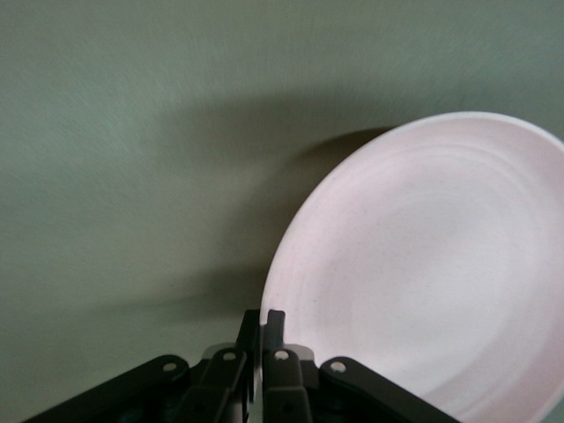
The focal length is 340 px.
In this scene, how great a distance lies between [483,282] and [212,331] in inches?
6.21

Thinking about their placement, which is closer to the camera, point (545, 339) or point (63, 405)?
point (63, 405)

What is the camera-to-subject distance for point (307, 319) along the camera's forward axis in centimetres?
17.9

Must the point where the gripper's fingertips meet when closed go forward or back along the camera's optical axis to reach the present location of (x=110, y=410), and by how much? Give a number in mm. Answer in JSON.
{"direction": "back", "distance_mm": 72}

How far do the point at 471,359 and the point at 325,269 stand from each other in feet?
0.368

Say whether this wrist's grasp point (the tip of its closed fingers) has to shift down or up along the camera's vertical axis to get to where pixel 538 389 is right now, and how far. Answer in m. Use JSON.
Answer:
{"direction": "down", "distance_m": 0.036}

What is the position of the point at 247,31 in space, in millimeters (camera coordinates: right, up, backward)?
(-17, 84, -155)

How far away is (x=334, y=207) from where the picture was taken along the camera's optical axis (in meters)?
0.167

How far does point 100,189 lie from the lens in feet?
0.538

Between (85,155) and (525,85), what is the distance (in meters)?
0.224

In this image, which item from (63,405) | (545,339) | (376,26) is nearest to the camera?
(63,405)

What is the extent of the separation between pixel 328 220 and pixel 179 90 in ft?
0.306

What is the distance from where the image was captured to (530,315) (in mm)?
198

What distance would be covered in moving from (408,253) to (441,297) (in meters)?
0.037

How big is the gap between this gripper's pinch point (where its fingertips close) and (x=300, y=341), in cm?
2.3

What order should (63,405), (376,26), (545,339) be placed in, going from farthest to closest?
(545,339)
(376,26)
(63,405)

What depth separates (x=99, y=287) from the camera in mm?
176

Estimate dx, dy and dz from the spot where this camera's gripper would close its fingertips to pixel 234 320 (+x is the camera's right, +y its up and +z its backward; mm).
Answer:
(-18, 3, -27)

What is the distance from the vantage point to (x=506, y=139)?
0.157 metres

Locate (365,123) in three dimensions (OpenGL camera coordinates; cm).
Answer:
(4.1, 4.6, -17.2)

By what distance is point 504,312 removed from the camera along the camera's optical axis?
0.657ft

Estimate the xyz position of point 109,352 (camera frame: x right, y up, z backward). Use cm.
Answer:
(-9.6, -7.6, -18.7)

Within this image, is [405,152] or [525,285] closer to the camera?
[405,152]

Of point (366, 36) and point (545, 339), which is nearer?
point (366, 36)

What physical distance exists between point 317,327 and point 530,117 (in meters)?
0.161

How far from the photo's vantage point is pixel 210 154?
166 millimetres

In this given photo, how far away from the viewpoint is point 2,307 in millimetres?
173
